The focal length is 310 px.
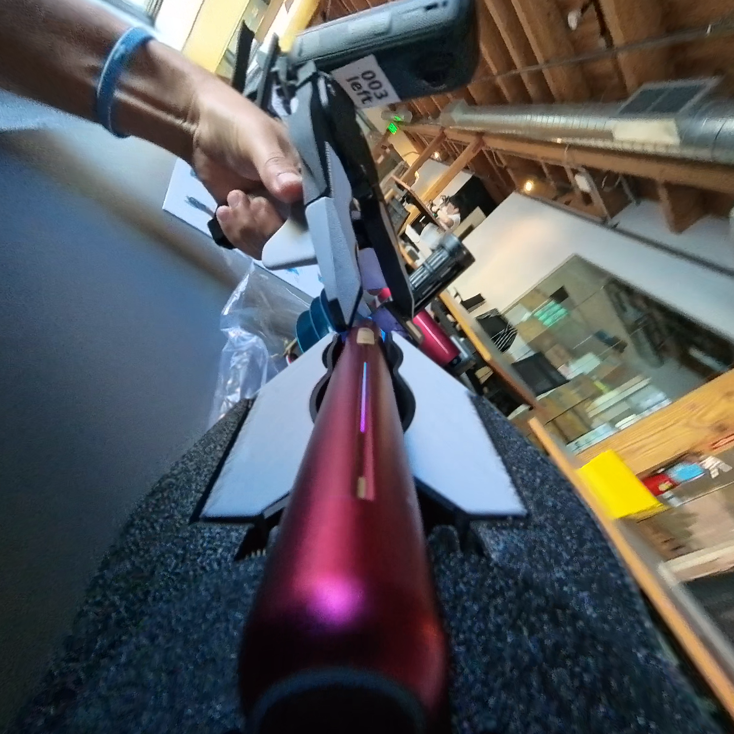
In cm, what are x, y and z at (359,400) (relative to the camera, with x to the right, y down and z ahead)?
(-0.2, 0.9, 7.9)

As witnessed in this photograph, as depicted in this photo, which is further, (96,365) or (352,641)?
(96,365)

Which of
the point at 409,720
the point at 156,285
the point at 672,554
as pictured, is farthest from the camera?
the point at 672,554

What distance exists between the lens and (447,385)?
0.099 metres

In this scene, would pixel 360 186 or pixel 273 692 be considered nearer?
pixel 273 692

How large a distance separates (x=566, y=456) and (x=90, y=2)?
1.471m

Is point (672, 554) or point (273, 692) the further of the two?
point (672, 554)

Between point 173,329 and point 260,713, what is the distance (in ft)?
0.682

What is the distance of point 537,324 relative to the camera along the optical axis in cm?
491.5

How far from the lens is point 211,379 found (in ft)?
0.639

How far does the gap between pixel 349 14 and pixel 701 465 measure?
23.059 feet

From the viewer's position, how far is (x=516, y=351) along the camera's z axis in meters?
4.977

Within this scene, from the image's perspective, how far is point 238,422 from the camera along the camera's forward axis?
8.5 cm

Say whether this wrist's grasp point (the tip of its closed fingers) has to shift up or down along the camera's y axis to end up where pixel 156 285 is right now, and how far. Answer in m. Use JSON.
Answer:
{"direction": "up", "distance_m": 0.041}

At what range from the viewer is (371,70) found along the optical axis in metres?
0.182

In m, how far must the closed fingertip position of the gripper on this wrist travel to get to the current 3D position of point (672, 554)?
6.328

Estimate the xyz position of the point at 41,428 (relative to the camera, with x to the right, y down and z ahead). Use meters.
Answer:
(-0.127, 0.024, 0.120)

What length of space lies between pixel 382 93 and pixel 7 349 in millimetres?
243

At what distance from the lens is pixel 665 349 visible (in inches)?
143.92

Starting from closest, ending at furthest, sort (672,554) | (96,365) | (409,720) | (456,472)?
(409,720) → (456,472) → (96,365) → (672,554)

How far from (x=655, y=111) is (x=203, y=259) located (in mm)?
3869

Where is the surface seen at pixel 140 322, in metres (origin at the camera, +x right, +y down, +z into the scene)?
(-0.136, -0.027, 0.185)

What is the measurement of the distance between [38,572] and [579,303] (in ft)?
18.512

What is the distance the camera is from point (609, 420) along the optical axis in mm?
3638

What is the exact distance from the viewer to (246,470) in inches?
2.82

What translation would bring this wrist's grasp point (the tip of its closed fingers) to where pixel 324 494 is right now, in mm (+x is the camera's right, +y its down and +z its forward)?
(-6, 37, -100)

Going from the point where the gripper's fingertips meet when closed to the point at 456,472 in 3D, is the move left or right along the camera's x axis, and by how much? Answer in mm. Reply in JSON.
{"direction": "right", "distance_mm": 22}
